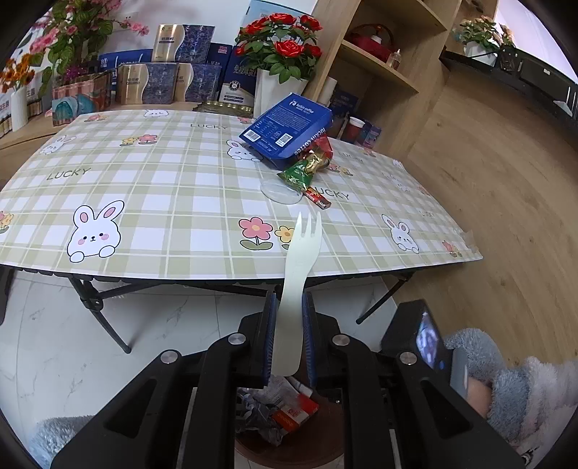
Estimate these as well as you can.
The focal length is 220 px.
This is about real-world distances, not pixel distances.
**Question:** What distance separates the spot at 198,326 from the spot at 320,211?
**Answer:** 52.7 centimeters

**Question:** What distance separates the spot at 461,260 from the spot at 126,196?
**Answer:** 66.7 centimeters

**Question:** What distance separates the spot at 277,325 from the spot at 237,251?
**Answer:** 12.0 centimeters

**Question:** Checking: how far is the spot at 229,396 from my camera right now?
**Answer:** 5.2 centimeters

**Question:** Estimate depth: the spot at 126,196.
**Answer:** 22.9 centimeters

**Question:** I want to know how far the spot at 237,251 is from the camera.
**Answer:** 23.2 centimeters

